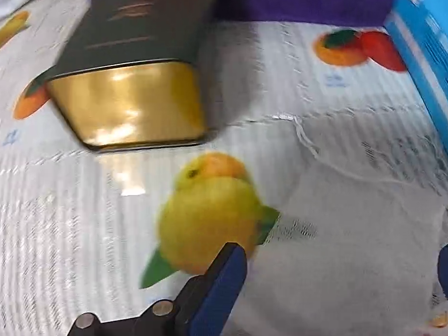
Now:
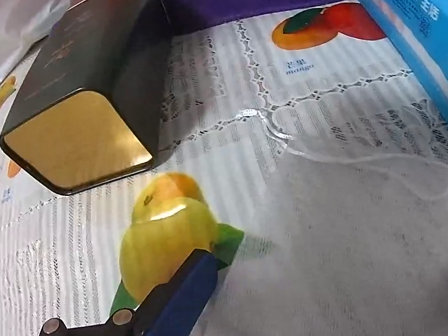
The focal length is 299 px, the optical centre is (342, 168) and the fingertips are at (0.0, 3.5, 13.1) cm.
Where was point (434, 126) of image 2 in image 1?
[439, 156]
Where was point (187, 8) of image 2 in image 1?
out of view
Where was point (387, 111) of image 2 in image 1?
[405, 137]
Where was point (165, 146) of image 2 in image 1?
[211, 126]
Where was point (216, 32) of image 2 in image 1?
[261, 28]
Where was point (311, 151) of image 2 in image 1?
[337, 162]
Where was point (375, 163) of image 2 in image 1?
[385, 185]
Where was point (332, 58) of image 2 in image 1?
[364, 81]
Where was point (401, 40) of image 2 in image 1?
[422, 79]
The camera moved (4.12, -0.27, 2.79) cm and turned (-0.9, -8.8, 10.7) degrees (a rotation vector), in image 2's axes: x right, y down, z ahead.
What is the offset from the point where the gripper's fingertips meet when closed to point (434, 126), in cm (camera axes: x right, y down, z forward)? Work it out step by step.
Same point in image 1: (439, 156)
Lens distortion: small
With the camera's turn undone = (439, 156) rotated by (0.9, 8.8, -10.7) degrees = (488, 127)
Shift in x = 488 - 434 = 54 px
Pixels from centre = 488 - 342 = 146 px
Depth = (focal length * move right - pixels from centre * move ahead) / shift = (299 * 4.12 - 146 * 2.79) / 54 = (1231.88 - 407.34) / 54 = 824.54 / 54 = 15.3 cm
Right of the camera: about 4.9 cm
Down from the camera: about -2.2 cm
From the fingertips = (right, down, depth) - fingertips = (4.9, -2.2, 15.3) - (0.0, 3.5, 13.1) = (4.9, -5.7, 2.2) cm
Is that point where the fingertips would close? no
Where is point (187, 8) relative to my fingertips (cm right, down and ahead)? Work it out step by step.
Same point in image 1: out of view, so can't triangulate
Depth: about 17.1 cm
Right of the camera: about -11.1 cm
Down from the camera: about -11.5 cm
From the fingertips = (right, down, depth) - fingertips = (-11.1, -11.5, 17.1) - (0.0, 3.5, 13.1) = (-11.1, -15.0, 4.0) cm
Is that point where the fingertips would close? no
